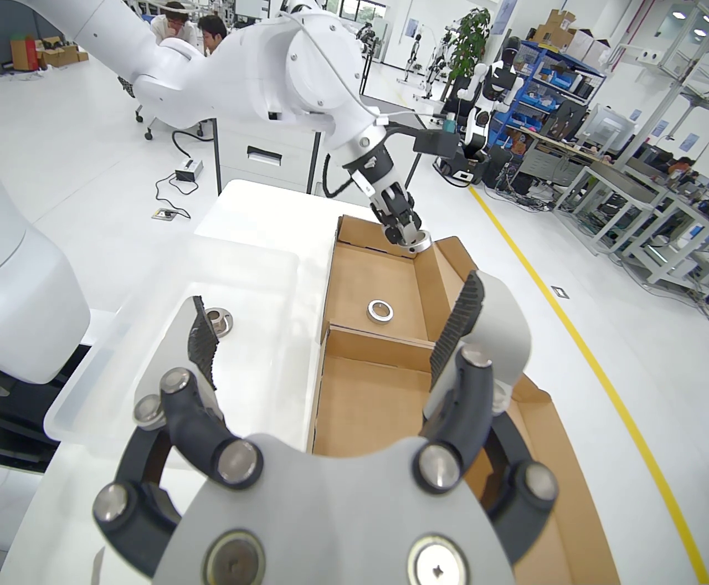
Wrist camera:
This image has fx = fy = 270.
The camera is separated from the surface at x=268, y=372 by 39.0 cm.
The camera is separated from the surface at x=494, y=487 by 6.7 cm.
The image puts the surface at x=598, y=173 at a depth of 307.1 cm.
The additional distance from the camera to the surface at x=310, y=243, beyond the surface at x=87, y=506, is 38.0 cm.
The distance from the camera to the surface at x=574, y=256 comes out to 271.4 cm.
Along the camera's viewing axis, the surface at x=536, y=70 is 375.4 cm out.
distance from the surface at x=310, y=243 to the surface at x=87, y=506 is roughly 52.5 cm
